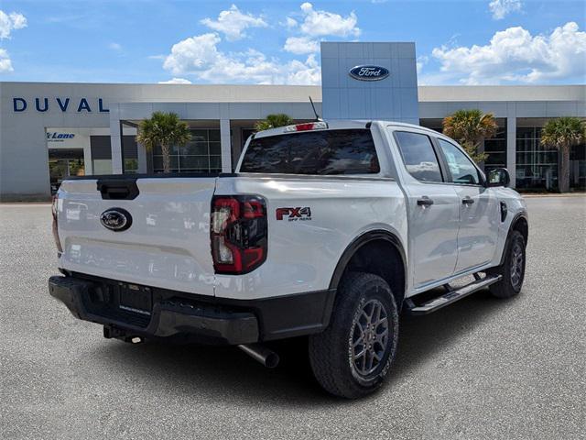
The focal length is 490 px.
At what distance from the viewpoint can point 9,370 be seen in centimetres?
382

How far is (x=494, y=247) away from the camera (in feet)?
18.0

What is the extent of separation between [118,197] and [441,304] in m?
2.75

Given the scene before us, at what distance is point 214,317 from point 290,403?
96 cm

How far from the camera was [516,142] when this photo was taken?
131 ft

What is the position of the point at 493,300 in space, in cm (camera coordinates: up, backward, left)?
(-100, -609, -251)

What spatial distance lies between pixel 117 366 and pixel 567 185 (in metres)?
39.4

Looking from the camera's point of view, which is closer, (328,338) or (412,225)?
(328,338)

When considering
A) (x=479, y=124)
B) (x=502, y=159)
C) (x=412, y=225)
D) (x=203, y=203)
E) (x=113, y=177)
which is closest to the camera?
(x=203, y=203)

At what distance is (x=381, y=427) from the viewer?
2975 mm

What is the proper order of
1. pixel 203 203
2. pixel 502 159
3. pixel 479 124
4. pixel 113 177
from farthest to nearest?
pixel 502 159 > pixel 479 124 > pixel 113 177 > pixel 203 203

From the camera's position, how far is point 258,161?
4.80 metres

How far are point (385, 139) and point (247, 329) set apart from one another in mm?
2132

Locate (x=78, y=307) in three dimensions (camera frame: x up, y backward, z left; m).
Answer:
(-0.63, -3.53, 1.56)

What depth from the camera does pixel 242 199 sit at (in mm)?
2705

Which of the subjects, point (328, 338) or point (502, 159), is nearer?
point (328, 338)

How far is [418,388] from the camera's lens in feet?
11.6

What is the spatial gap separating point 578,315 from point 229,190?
4.37 m

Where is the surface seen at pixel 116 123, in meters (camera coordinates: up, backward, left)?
(6.27, -31.59, 11.44)

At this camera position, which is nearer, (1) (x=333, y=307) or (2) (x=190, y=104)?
(1) (x=333, y=307)

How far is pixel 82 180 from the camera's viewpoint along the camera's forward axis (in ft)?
11.6

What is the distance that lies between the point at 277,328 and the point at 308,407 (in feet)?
2.30

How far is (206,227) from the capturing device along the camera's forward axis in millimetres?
2783
